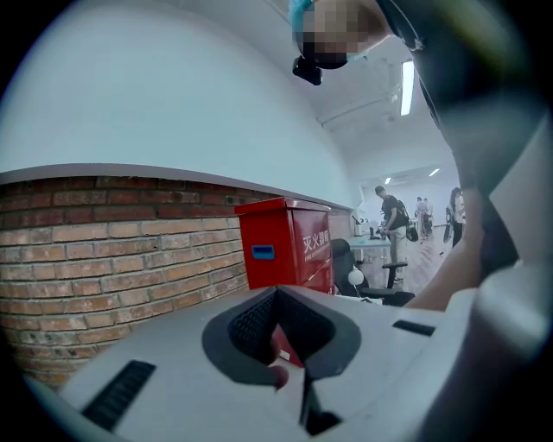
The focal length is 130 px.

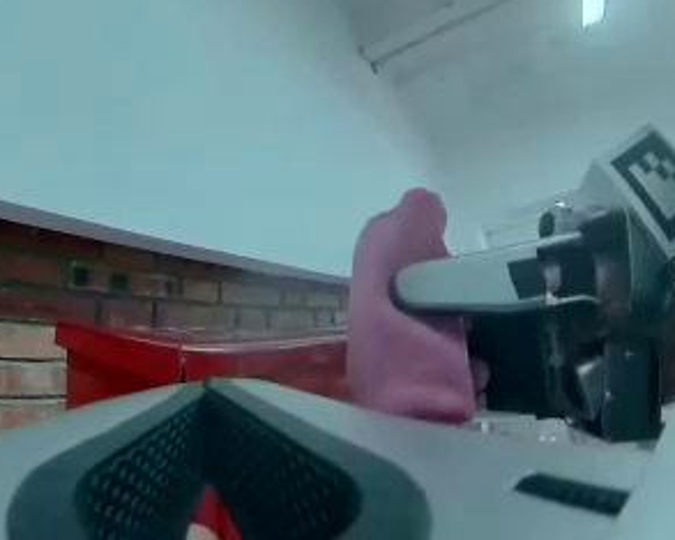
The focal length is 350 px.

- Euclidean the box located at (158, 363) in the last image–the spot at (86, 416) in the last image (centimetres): 12
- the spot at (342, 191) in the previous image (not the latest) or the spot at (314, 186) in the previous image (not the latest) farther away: spot at (342, 191) in the previous image (not the latest)
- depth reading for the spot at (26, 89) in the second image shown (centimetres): 28
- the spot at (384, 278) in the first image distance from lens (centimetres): 196
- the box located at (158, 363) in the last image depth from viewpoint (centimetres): 18
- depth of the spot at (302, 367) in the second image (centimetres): 29
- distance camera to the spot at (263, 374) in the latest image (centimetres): 24
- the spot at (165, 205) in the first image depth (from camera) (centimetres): 40
